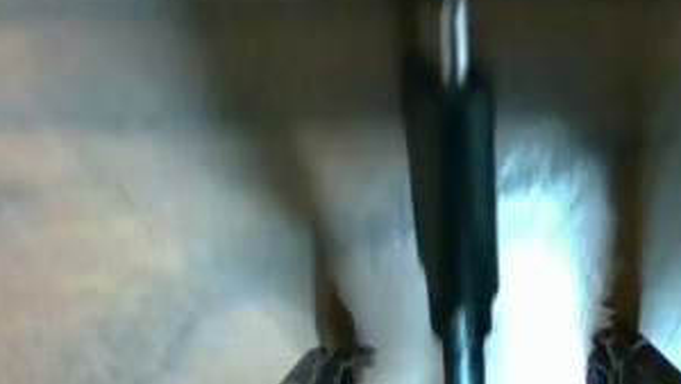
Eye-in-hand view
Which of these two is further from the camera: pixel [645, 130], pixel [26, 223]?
pixel [26, 223]

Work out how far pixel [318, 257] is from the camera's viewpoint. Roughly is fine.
89 millimeters

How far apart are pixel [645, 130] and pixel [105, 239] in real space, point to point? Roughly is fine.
63 millimeters

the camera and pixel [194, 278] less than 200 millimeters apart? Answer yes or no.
yes

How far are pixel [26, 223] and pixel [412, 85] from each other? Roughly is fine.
50 millimeters

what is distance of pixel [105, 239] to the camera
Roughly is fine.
93 millimeters

